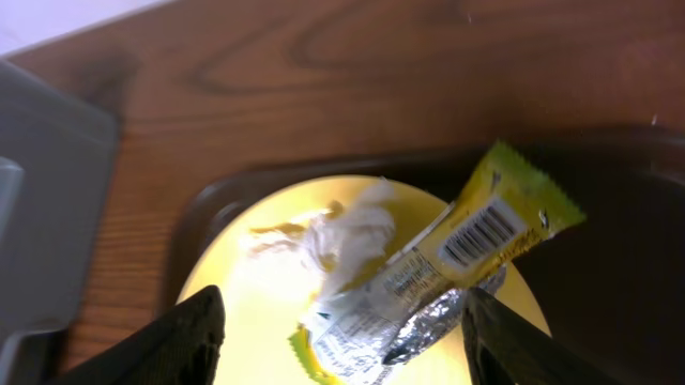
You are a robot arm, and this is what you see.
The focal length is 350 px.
If the yellow-green wrapper near (460, 262) were turned to face toward the crumpled white scrap near (348, 237), which way would it face in the image, right or left?

Left.

Would pushing the crumpled white scrap near (348, 237) to the left, as seen from the camera, move it toward the yellow-green wrapper near (460, 262)?

No.

